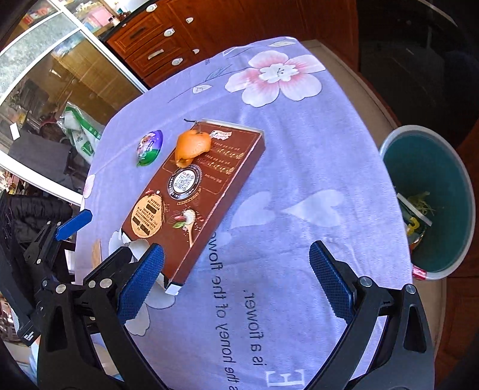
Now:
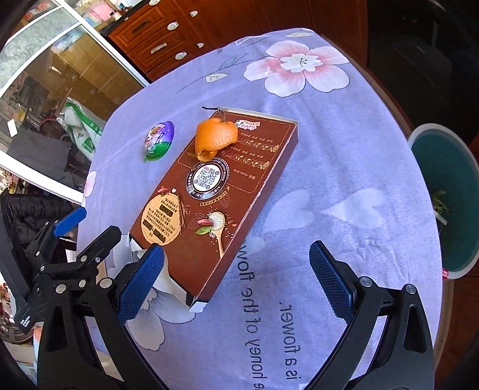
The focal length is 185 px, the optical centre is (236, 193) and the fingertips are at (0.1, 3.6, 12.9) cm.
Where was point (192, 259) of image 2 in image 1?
[169, 248]
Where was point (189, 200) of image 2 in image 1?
[169, 200]
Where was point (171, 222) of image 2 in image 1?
[154, 218]
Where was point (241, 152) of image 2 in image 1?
[212, 159]
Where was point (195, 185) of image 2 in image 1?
[174, 188]
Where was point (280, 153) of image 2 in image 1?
[244, 159]
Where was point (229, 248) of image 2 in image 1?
[197, 239]
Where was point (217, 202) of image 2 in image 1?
[190, 201]
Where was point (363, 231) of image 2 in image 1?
[321, 228]
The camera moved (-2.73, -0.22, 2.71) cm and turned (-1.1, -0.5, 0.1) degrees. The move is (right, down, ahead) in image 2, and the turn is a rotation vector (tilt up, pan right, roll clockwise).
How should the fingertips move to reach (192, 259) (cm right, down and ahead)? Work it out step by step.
Match in image 1: (169, 248)
Lens distortion: too large to triangulate
Depth by eye ≈ 13.2 cm
Right of the camera ≈ -3.4 cm
Down from the camera ≈ 5.0 cm
From the fingertips = (right, down, depth) - fingertips = (-3.4, 5.0, 13.2) - (0.1, 3.6, 12.9) = (-3.5, 1.4, 0.3) cm
Between the fingers? maybe
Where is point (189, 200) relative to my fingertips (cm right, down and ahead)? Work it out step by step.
Match in image 1: (169, 200)
Lens distortion: too large to triangulate
Depth by eye ≈ 15.7 cm
Right of the camera = (x - centre x) · depth / focal length = (189 - 236) · 15.7 / 185 = -4.0 cm
Down from the camera = (y - centre y) · depth / focal length = (200 - 193) · 15.7 / 185 = 0.6 cm
From the fingertips = (right, down, depth) - fingertips = (-4.0, 0.6, 15.7) - (0.1, 3.6, 12.9) = (-4.1, -3.0, 2.8) cm
Between the fingers? no
